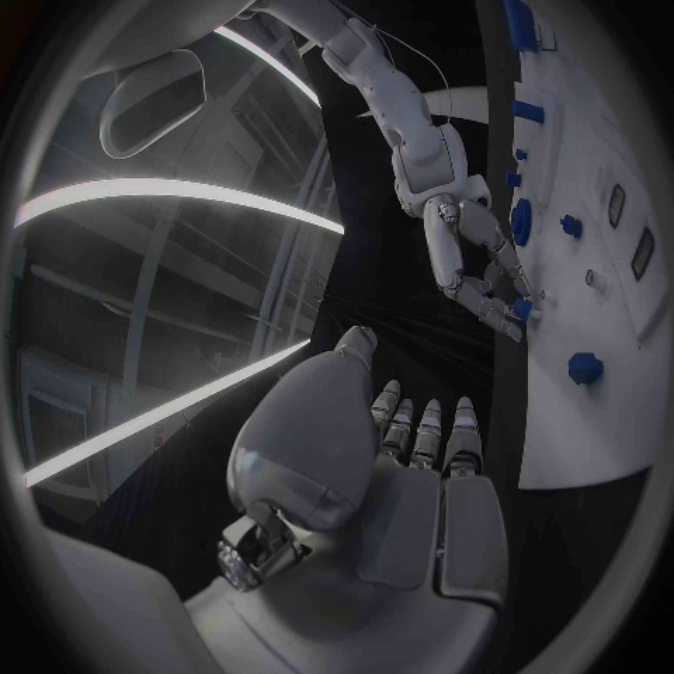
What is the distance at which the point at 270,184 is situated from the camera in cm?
208.6

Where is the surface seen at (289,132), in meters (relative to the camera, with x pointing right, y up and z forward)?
(-0.701, 2.358, 2.003)

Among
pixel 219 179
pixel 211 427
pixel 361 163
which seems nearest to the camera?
pixel 211 427

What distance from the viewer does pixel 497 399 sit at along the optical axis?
0.27m

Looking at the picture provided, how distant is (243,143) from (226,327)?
76.81 inches

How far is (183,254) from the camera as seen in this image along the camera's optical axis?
1.56 metres

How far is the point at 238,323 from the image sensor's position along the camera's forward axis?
2.07m

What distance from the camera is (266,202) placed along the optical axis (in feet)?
5.08

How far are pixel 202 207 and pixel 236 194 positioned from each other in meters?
0.75

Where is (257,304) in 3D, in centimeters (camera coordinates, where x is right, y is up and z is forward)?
(-100.1, 35.2, 216.6)

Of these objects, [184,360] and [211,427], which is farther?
[184,360]

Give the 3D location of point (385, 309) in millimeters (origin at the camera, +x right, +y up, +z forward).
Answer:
(311, 164, 1245)

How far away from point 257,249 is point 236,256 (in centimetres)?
26.4

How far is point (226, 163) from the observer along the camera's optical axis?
5.589ft

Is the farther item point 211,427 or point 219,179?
point 219,179

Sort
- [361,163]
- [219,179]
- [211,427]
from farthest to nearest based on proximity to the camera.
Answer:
[219,179]
[361,163]
[211,427]

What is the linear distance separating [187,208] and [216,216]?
366 mm

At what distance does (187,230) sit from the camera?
5.115ft

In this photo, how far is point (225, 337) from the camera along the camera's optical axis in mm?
2030

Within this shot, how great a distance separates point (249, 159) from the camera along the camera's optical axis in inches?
73.76

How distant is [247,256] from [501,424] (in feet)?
7.95

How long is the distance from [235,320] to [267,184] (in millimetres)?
1492
